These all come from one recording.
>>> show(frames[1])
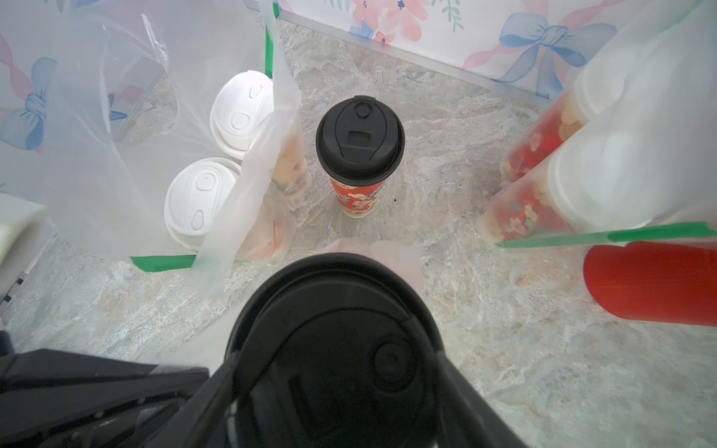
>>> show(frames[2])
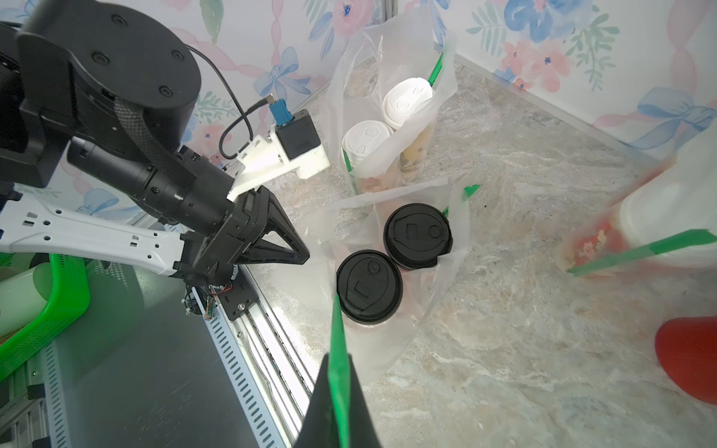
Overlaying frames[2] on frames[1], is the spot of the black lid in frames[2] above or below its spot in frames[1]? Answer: below
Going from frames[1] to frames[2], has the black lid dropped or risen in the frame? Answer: dropped
